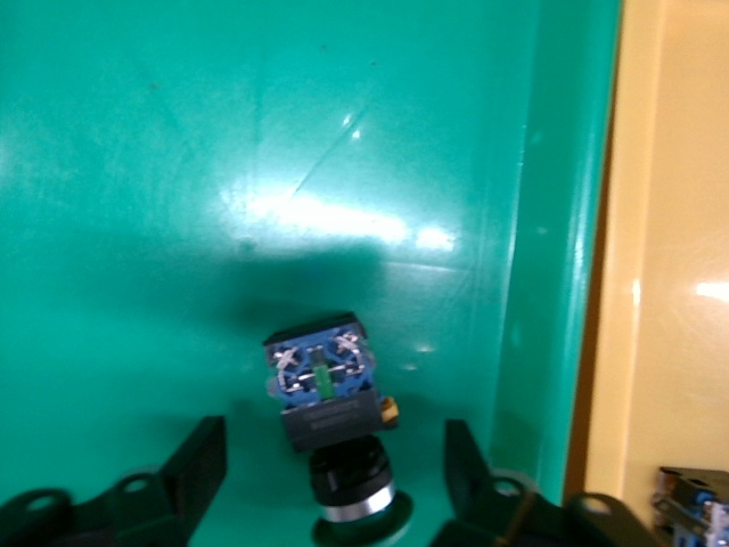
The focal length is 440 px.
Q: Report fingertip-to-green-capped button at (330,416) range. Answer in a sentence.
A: The distance separating the green-capped button at (330,416) from the fingertips is 2.0 cm.
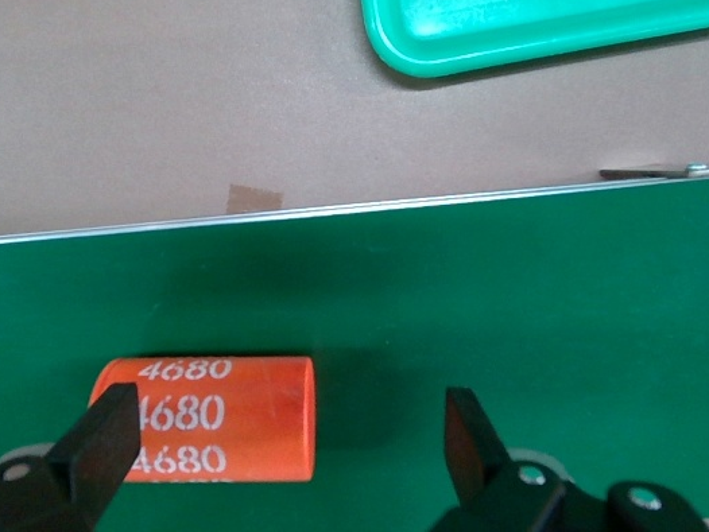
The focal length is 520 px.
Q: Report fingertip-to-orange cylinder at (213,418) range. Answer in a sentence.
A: The distance separating the orange cylinder at (213,418) from the fingertips is 4.4 cm.
